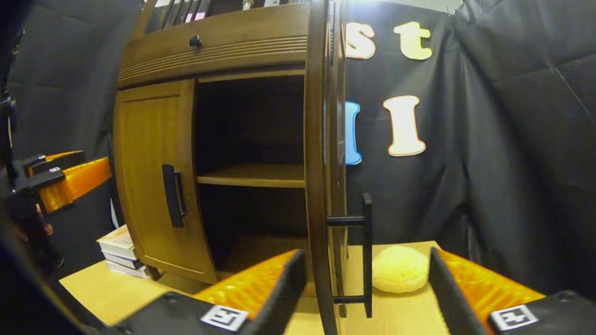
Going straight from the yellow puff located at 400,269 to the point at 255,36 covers 27.4 inches.
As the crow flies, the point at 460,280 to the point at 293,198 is 30.0 inches.
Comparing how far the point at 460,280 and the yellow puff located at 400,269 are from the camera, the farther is the yellow puff located at 400,269.
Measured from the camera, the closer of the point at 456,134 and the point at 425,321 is the point at 425,321.
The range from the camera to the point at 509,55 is 22.5 inches.
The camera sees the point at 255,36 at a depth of 16.9 inches.
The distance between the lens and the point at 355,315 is 20.4 inches.
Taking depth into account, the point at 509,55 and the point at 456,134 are 20.3 inches apart.
